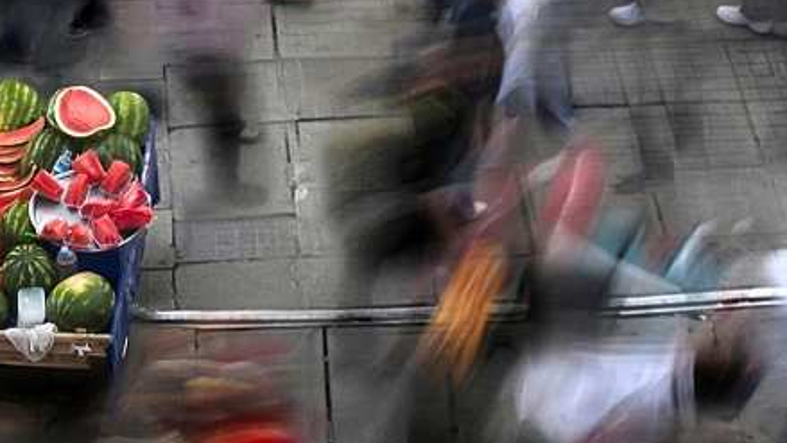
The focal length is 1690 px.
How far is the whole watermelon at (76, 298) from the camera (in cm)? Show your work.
Edges: (46, 302), (115, 302)
Physical size ≈ 27.7 cm
Apparent size = 115 - 46 = 69 px
Depth = focal length × physical size / apparent size = 1690 × 27.7 / 69 = 678.4 cm
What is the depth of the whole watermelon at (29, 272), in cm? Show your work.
Edges: (2, 270), (57, 270)
Physical size ≈ 22.3 cm
Apparent size = 57 - 2 = 55 px
Depth = focal length × physical size / apparent size = 1690 × 22.3 / 55 = 685.2 cm
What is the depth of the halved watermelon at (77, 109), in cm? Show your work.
Edges: (46, 115), (117, 115)
Physical size ≈ 30.7 cm
Apparent size = 117 - 46 = 71 px
Depth = focal length × physical size / apparent size = 1690 × 30.7 / 71 = 730.7 cm
